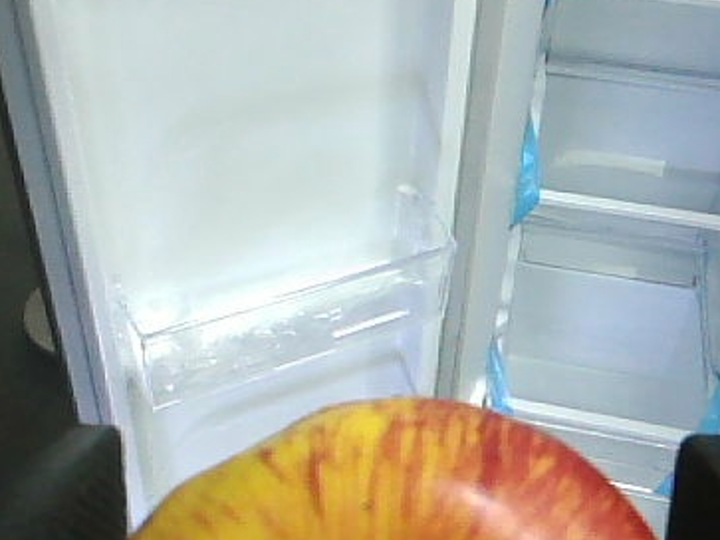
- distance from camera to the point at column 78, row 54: 609mm
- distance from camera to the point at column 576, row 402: 1457mm
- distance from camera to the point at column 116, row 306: 727mm
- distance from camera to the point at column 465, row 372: 1016mm
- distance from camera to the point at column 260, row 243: 787mm
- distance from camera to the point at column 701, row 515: 110mm
